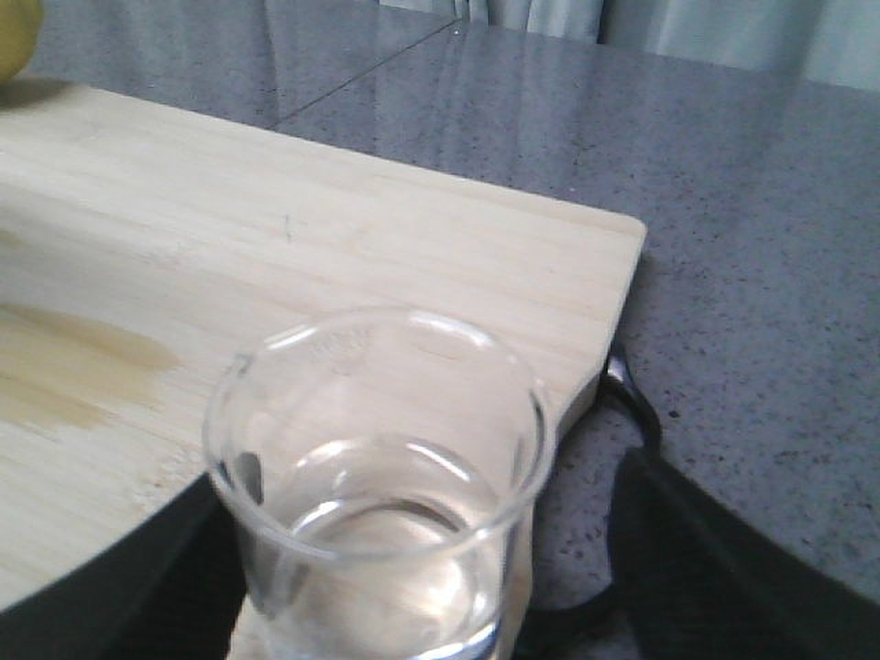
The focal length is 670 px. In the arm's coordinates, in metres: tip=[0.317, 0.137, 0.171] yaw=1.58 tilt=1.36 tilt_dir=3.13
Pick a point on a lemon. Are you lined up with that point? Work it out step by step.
Lemon: pixel (14, 40)
Spot straight below the gripper: (446, 542)
Offset right in the picture ≈ -0.198 m
Offset up in the picture ≈ 0.259 m
Picture right, in the arm's axes = (cos(yaw), sin(yaw)) = (cos(1.58), sin(1.58)) = (-0.009, 1.000)
Picture up, in the arm's axes = (-sin(yaw), cos(yaw)) = (-1.000, -0.009)
Move = offset right × picture right + offset up × picture up = -0.198 × (-0.009, 1.000) + 0.259 × (-1.000, -0.009) = (-0.257, -0.200) m
Goal = tip + move = (0.317, 0.137) + (-0.257, -0.200) = (0.060, -0.063) m
Length of the move = √((-0.257)² + (-0.200)²) = 0.326 m
Lined up (within 0.02 m)? 0.326 ≥ 0.02, so no
